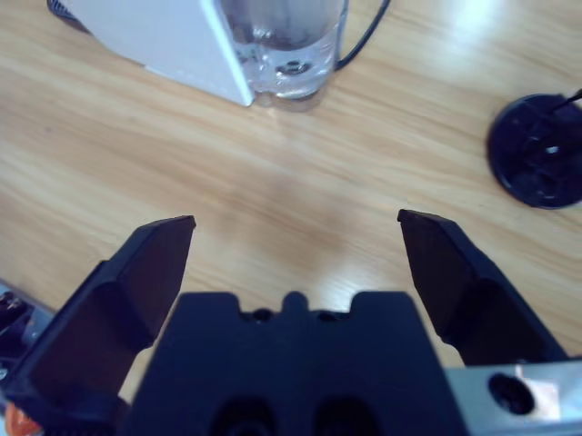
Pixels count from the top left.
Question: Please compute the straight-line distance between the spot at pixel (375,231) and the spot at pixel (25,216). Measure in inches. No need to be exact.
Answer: 14in

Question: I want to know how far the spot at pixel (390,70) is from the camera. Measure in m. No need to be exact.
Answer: 0.27m

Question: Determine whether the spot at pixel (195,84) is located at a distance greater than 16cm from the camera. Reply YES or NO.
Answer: YES

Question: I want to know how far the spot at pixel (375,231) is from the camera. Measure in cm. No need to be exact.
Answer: 26cm

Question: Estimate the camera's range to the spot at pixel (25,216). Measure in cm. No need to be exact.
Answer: 28cm

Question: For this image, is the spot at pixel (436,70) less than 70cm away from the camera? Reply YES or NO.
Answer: YES

